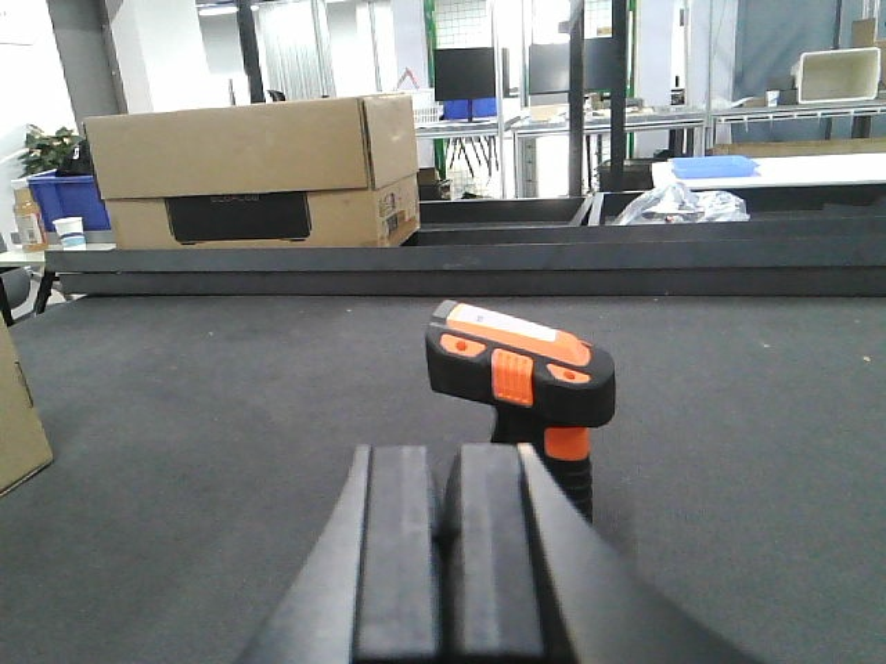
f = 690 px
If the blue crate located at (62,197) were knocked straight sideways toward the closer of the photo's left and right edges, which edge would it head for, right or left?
left
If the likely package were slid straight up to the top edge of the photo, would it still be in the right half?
no
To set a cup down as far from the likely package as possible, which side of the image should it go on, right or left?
right
